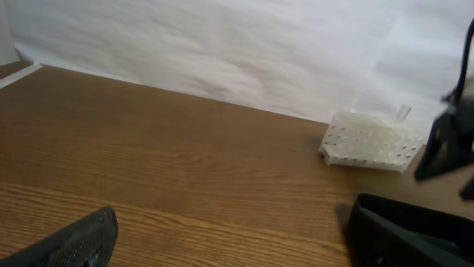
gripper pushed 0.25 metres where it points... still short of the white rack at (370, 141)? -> Yes.
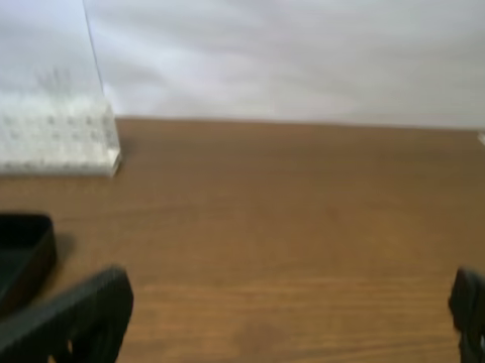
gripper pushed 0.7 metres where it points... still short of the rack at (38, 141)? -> No.
